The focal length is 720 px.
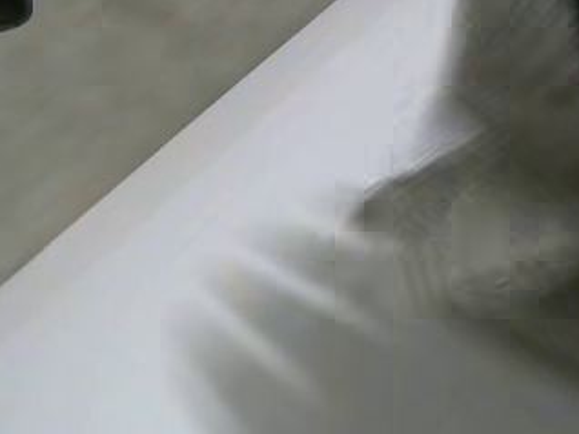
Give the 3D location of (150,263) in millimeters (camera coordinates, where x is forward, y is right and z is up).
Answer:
(355, -69, -23)

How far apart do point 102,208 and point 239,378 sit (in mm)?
362

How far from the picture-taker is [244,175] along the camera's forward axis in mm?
369

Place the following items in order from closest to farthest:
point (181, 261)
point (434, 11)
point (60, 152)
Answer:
1. point (181, 261)
2. point (434, 11)
3. point (60, 152)

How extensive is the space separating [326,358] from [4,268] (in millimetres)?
435

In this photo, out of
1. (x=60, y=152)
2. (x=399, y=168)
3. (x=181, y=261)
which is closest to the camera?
(x=399, y=168)

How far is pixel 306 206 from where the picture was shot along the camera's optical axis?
0.286 metres

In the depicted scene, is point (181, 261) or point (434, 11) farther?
point (434, 11)

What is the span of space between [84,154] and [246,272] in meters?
0.346

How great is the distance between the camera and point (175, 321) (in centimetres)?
27.7

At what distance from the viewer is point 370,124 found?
1.029 feet

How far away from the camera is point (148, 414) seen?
0.232m

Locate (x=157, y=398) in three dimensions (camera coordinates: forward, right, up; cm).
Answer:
(23.7, -4.3, -5.9)

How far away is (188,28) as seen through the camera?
59.4 centimetres

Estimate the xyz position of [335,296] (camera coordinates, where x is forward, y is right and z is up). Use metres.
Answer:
(0.219, 0.014, -0.024)

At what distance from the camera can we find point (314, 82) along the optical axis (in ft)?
1.426

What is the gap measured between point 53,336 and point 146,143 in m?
0.263

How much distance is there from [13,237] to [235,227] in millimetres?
313

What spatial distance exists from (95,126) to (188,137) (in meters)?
0.084

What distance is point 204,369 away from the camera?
233 mm

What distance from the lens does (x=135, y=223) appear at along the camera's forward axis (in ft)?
1.447

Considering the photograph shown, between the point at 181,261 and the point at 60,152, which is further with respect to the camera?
the point at 60,152

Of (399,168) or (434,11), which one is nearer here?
(399,168)
